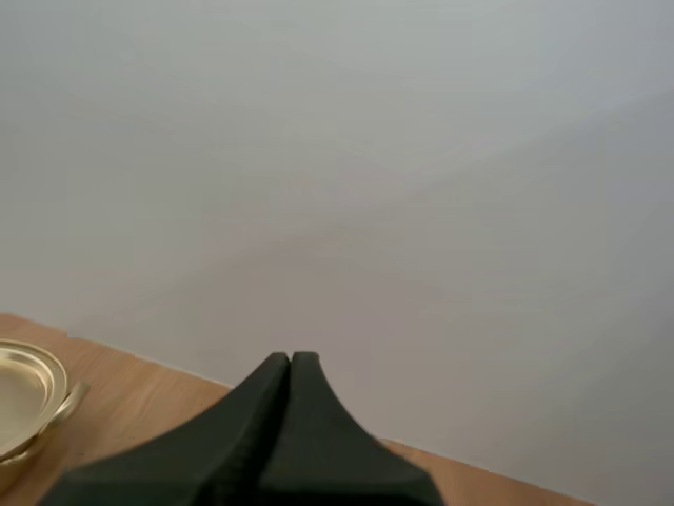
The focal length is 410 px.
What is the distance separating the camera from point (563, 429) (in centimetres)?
48.1

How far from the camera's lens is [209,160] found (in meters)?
0.44

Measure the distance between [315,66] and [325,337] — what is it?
29.7 cm

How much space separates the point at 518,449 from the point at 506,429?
0.03m

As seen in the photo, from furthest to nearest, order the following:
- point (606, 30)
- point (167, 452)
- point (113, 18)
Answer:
point (113, 18) > point (606, 30) > point (167, 452)

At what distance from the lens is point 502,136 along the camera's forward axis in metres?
0.38

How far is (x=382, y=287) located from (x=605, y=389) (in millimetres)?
276

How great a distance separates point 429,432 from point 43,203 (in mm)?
556

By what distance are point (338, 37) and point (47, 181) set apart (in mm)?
380

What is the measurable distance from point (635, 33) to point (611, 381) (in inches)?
13.73

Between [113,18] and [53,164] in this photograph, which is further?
[53,164]

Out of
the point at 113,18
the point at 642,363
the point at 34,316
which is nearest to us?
the point at 113,18

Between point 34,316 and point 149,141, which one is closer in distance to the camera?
point 149,141

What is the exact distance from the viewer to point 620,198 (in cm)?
38.6

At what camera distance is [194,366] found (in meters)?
0.54

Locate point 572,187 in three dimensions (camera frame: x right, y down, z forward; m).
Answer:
(0.224, -0.067, 0.389)

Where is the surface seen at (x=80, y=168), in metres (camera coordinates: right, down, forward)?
(-0.299, -0.103, 0.468)

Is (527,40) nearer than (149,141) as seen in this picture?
Yes

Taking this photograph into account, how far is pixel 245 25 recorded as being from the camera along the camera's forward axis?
383 mm

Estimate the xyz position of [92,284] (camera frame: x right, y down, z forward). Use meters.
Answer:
(-0.319, 0.035, 0.523)

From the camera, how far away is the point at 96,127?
446mm

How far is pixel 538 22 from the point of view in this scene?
1.143 ft

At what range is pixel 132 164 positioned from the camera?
455mm
